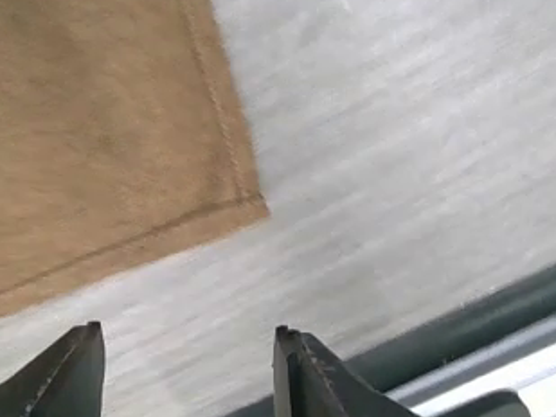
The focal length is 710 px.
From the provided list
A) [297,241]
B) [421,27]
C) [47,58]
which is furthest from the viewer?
[297,241]

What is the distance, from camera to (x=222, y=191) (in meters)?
0.262

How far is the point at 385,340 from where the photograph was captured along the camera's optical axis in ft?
1.006

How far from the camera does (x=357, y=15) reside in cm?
24.7

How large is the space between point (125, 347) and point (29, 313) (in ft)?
0.135

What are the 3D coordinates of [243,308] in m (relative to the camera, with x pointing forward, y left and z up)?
(0.285, 0.014, -0.041)

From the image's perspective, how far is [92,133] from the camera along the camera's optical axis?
0.795 feet

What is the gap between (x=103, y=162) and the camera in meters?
0.247

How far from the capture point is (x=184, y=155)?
25.3cm

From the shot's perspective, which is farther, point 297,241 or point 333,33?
point 297,241

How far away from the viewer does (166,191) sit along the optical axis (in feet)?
0.844

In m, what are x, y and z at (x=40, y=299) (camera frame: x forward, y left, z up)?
(0.263, 0.092, -0.035)

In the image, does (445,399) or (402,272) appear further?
(445,399)

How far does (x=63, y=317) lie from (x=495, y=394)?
0.656 feet

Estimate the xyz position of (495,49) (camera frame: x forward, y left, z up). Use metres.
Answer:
(0.263, -0.076, 0.056)

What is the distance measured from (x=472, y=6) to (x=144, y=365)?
0.184 m

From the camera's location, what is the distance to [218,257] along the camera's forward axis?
0.273 m

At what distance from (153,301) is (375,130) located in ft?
0.350

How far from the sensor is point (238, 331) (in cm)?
28.9

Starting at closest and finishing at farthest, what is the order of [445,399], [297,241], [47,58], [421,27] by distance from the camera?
[47,58] → [421,27] → [297,241] → [445,399]

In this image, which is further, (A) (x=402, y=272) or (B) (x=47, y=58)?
(A) (x=402, y=272)

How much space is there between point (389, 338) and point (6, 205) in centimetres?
16.8

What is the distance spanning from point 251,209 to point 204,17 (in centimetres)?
7.2
